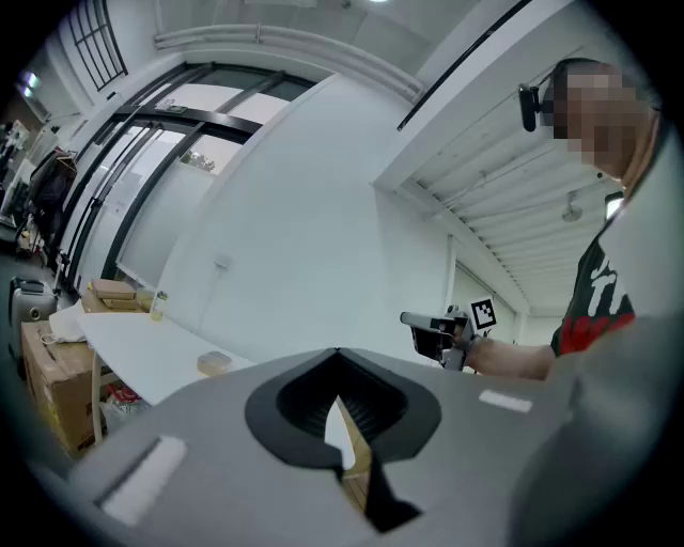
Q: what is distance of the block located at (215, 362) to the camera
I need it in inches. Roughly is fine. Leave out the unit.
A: 20
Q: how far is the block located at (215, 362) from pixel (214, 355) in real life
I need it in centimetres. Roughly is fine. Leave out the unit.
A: 7
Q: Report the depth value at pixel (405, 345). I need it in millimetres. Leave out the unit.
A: 1260
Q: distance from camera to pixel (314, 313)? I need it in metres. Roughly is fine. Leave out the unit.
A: 1.05
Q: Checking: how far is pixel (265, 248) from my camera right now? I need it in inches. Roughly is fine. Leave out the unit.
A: 40
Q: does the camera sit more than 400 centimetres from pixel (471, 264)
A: No
